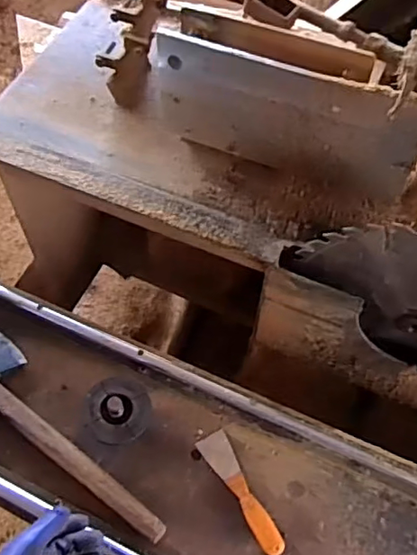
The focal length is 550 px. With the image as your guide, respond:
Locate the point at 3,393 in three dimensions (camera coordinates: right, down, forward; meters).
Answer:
(-0.333, 0.189, 0.870)

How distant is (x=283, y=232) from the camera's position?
909 millimetres

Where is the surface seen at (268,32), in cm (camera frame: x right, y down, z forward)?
(8.7, -35.9, 85.4)

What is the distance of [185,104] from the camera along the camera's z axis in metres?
0.929

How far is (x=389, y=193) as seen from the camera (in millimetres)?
887

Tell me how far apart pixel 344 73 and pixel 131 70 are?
1.251 ft

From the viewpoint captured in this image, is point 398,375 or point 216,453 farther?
point 398,375

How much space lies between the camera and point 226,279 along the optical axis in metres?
1.228

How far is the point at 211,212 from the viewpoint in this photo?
929mm

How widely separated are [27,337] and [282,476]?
19.11 inches

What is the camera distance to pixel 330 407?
1216 mm

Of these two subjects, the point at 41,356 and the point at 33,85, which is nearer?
the point at 41,356

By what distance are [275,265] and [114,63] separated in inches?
18.71

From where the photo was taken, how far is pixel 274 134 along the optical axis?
2.903 ft

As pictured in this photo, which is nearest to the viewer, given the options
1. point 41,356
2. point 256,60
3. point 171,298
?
point 256,60

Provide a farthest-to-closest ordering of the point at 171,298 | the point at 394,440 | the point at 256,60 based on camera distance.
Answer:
the point at 171,298 > the point at 394,440 > the point at 256,60

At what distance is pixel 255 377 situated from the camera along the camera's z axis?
1250 millimetres

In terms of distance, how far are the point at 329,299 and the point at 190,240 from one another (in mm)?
241

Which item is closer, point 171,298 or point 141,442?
point 141,442

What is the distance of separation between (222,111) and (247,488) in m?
0.584

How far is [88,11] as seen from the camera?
123.1cm

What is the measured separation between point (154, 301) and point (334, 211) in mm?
896

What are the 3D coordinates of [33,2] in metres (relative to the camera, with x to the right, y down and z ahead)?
(-0.798, -1.249, 2.580)
